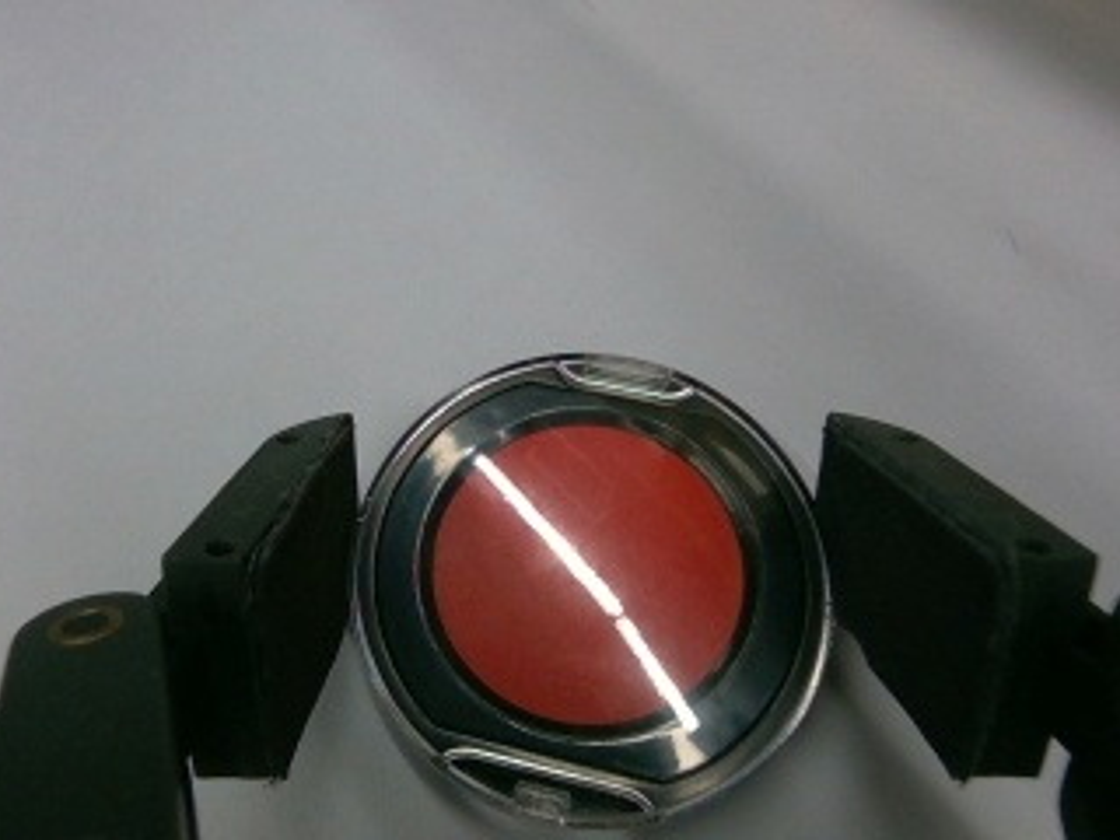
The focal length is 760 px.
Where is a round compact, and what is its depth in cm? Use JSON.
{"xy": [593, 586], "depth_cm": 8.3}
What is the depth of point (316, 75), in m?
0.148
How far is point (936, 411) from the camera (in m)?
0.111
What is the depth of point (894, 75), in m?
0.145
